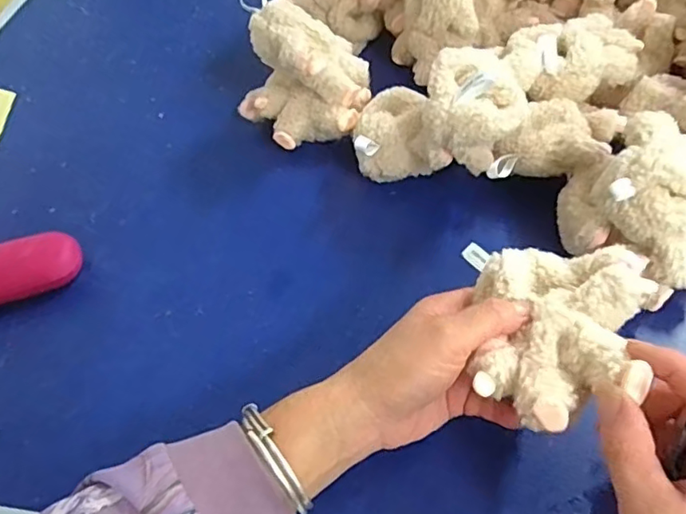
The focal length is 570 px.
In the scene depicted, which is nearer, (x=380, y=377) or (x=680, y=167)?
(x=380, y=377)

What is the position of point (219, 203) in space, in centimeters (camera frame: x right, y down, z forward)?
(-11.2, -4.9, 52.6)

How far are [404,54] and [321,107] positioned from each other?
0.129 metres

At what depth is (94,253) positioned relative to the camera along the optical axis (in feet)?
1.609

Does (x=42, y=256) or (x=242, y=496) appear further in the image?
(x=42, y=256)

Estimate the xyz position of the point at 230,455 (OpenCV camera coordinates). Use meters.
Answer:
(-0.060, 0.107, 0.309)

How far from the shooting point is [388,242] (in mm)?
476

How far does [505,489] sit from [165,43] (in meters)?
0.604

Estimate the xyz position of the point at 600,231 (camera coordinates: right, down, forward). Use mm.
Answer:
(184, -18, 399)

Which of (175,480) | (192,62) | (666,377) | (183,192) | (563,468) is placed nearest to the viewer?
(666,377)

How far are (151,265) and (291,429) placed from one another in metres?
0.229

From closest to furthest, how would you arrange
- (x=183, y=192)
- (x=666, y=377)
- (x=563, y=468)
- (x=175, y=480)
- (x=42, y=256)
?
(x=666, y=377) < (x=175, y=480) < (x=563, y=468) < (x=42, y=256) < (x=183, y=192)

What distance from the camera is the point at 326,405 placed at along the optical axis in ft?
1.043

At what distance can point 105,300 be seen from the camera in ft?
1.519

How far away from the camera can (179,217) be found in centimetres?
51.7

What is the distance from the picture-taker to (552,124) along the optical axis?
1.494 feet

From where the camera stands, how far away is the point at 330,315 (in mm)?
433

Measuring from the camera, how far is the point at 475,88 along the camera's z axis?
40.7 centimetres

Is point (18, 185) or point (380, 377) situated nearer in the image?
point (380, 377)

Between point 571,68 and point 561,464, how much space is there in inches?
12.02

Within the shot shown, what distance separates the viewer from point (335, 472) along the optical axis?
1.074 ft

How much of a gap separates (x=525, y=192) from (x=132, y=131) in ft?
1.291

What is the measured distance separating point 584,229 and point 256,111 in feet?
1.032
